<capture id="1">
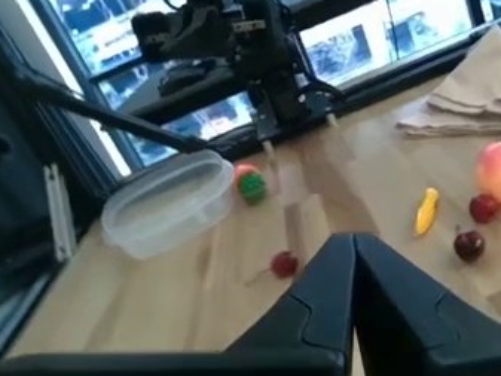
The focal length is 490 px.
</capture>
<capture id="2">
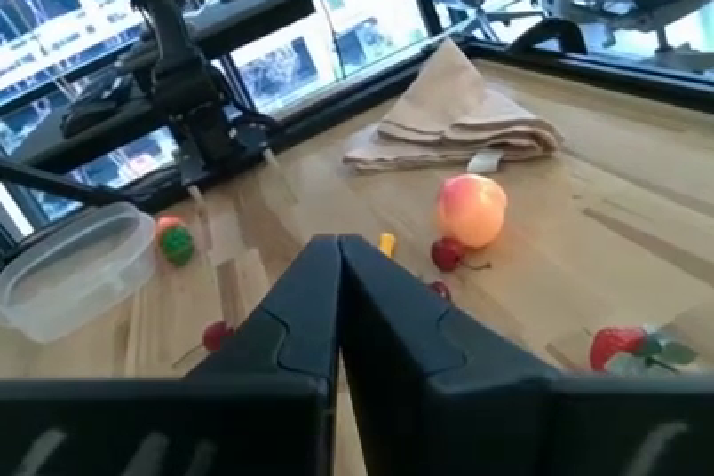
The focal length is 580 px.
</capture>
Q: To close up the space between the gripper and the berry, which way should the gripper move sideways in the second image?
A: right
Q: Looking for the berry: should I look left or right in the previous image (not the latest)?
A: right
